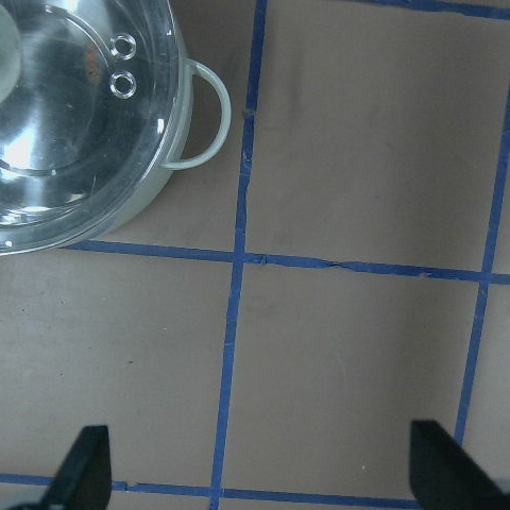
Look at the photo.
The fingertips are 30.6 centimetres off the work surface.
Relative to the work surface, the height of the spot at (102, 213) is 13.2 centimetres.
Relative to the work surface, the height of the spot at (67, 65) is 6.3 centimetres.
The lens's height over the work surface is 45.6 centimetres.
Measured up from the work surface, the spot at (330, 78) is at 0.0 centimetres.
